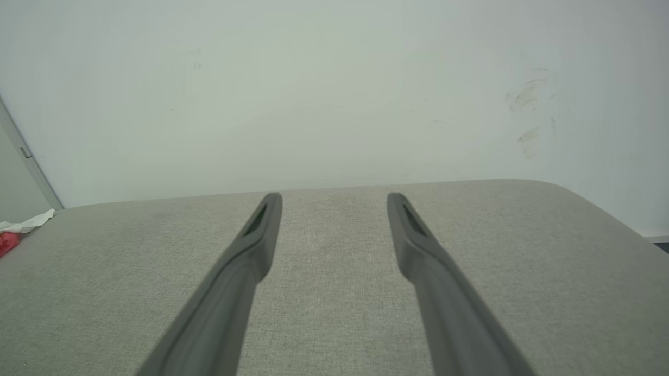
camera depth of the spot at pixel (235, 292) (cm) = 6.9
Euclidean distance the spot at pixel (238, 335) to the spot at pixel (378, 292) (cm) = 21.7
distance from camera to the spot at pixel (238, 335) (cm) = 6.7
nearer the camera, the spot at pixel (378, 292) or the spot at pixel (74, 138) = spot at pixel (378, 292)
